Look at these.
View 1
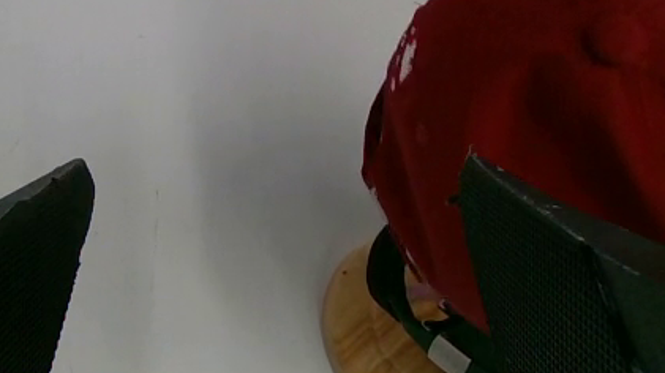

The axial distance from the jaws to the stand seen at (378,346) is 6 centimetres.
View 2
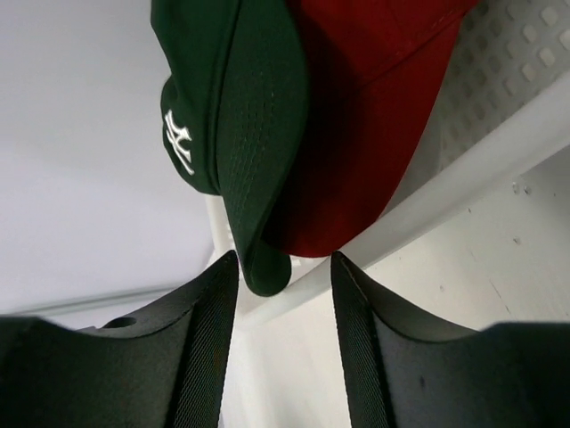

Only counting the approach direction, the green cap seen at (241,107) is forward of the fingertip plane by 5 centimetres.
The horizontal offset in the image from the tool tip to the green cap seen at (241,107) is 2 centimetres left.
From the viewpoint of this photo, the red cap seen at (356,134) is 17 centimetres away.
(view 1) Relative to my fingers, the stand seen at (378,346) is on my right.
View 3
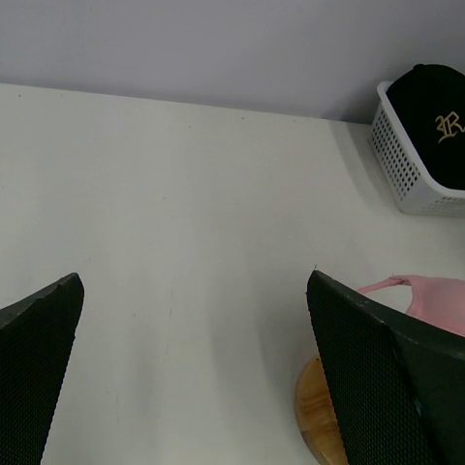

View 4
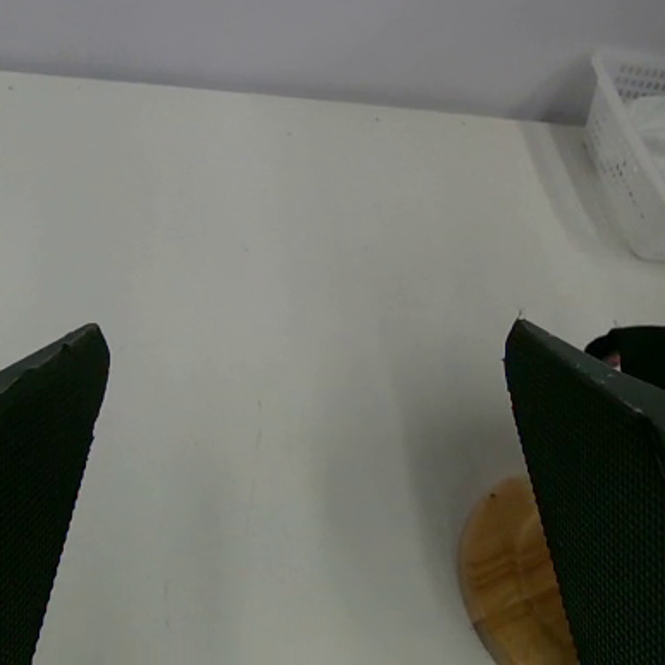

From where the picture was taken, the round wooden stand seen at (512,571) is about 44 centimetres away.
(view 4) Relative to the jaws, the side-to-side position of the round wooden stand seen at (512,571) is 14 centimetres right.
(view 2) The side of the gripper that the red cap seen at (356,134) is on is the right.
